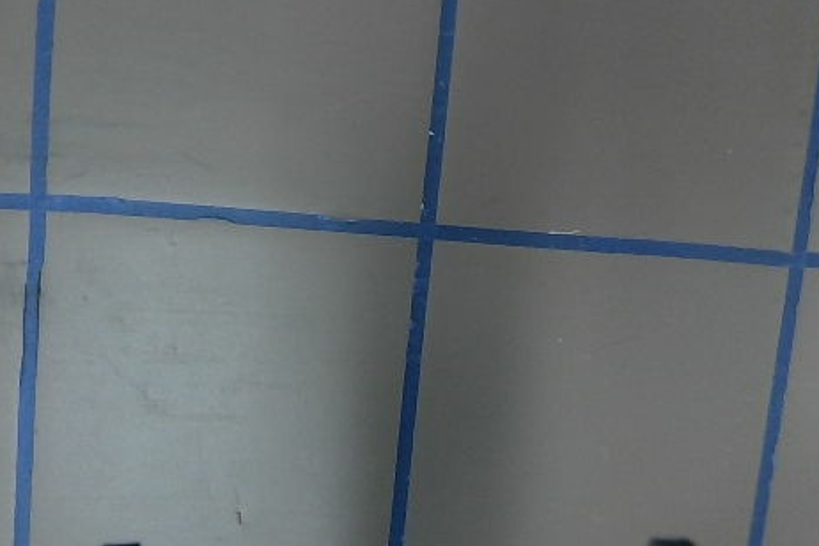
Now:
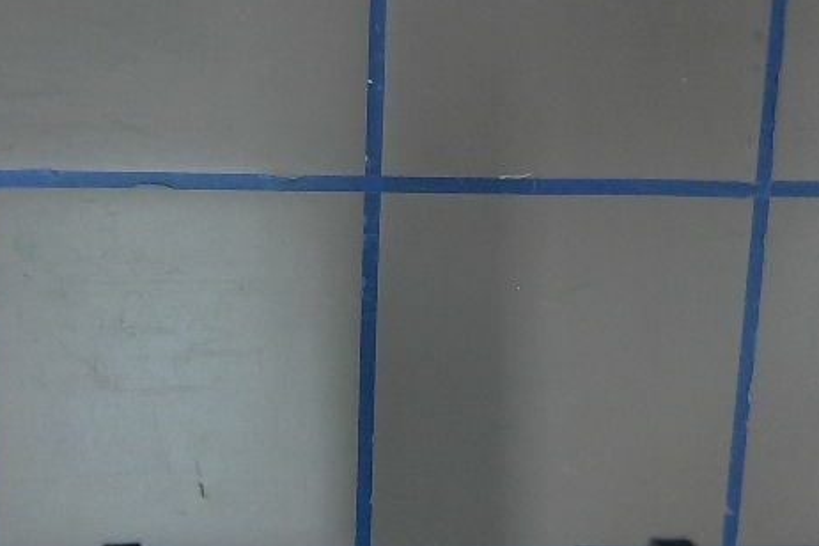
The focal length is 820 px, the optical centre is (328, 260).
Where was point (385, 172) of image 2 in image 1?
[439, 221]
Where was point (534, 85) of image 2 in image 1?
[586, 147]
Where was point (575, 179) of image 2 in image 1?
[620, 239]
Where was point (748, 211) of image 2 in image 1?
[783, 279]
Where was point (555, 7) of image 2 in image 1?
[611, 75]
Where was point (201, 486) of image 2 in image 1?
[239, 514]
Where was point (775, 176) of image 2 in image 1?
[810, 247]
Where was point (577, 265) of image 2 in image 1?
[616, 321]
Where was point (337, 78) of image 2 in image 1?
[399, 128]
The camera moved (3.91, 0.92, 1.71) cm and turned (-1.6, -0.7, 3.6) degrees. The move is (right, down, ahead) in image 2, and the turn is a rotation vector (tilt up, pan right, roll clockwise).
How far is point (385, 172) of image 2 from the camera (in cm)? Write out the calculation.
Match in image 1: (439, 221)
Lens distortion: small
Corrected for the turn = (439, 221) rotated by (1.6, 0.7, -3.6) degrees = (446, 191)
Disparity in x = 446 − 385 = 61 px
Pixels from centre = 446 − 328 = 118 px
Depth = (focal length × move right − pixels from centre × move ahead) ÷ disparity = (820 × 3.91 − 118 × 1.71) ÷ 61 = (3206.2 − 201.78) ÷ 61 = 3004.42 ÷ 61 = 49.3 cm
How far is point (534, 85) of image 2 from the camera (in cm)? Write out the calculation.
Match in image 1: (586, 147)
Lens distortion: small
Corrected for the turn = (586, 147) rotated by (1.6, 0.7, -3.6) degrees = (590, 107)
Disparity in x = 590 − 534 = 56 px
Pixels from centre = 590 − 328 = 262 px
Depth = (focal length × move right − pixels from centre × move ahead) ÷ disparity = (820 × 3.91 − 262 × 1.71) ÷ 56 = (3206.2 − 448.02) ÷ 56 = 2758.18 ÷ 56 = 49.3 cm
